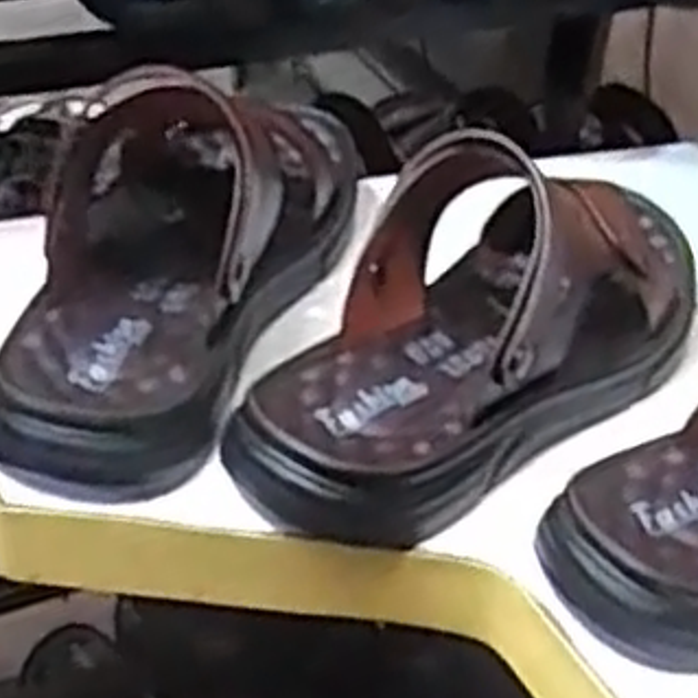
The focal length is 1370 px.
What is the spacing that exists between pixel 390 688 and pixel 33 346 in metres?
0.661

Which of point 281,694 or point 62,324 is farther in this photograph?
point 281,694

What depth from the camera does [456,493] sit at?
50.9 centimetres

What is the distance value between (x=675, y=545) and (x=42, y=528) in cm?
22.4

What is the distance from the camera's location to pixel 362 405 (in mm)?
526

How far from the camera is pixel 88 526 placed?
1.615ft

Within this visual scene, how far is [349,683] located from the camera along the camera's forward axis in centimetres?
110.3

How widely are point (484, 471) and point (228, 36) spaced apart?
0.896 feet

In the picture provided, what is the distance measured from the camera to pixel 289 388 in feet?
1.716

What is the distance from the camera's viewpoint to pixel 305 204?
655mm

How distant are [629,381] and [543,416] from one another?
0.058 metres

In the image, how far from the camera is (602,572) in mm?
470

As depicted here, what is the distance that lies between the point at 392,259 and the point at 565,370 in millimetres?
83

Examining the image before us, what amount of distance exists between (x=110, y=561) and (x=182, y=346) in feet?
0.285

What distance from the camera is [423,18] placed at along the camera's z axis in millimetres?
735

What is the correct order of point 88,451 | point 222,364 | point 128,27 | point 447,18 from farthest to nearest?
point 447,18
point 128,27
point 222,364
point 88,451

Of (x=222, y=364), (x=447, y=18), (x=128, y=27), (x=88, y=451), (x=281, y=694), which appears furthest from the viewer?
(x=281, y=694)

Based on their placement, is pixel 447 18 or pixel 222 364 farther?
pixel 447 18

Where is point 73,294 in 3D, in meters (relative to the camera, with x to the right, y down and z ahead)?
(-0.112, -0.022, 0.561)

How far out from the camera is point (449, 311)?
59.8 cm

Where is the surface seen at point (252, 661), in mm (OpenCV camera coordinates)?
(-76, 246, 1083)

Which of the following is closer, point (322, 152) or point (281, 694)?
point (322, 152)

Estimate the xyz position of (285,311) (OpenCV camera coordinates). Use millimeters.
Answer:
(-28, -17, 618)
